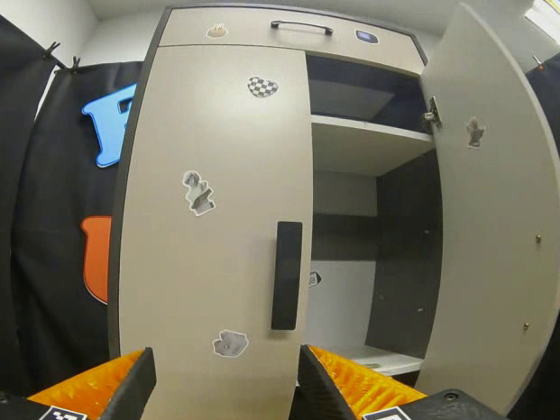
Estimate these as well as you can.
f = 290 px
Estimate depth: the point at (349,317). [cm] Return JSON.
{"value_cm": 59.9}
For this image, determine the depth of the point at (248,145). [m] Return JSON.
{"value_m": 0.340}
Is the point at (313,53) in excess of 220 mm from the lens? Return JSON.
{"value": true}
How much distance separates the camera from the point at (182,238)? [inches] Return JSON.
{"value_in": 12.2}
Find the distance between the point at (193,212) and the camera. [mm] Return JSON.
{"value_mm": 317}
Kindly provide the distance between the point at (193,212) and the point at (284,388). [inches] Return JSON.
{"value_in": 10.9}
